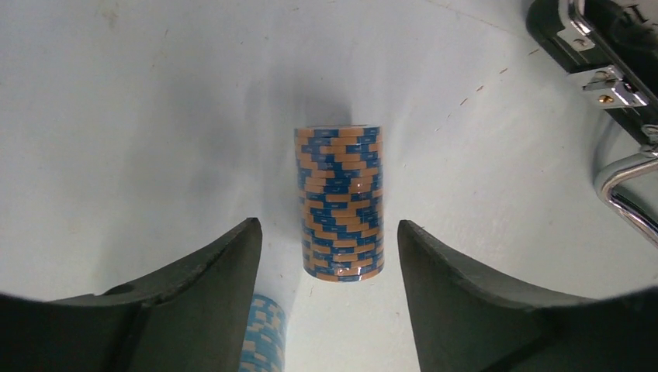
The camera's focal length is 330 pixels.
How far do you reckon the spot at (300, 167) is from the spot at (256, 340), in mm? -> Looks like 82 mm.
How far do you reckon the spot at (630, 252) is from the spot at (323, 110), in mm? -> Looks like 218 mm.
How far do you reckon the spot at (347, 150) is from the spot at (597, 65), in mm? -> Looks like 124 mm.
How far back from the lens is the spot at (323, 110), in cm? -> The camera is 16.6 cm from the spot at (323, 110).
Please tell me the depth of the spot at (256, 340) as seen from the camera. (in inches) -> The camera is 6.0 in from the spot at (256, 340).
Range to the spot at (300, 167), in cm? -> It's roughly 14.2 cm from the lens.
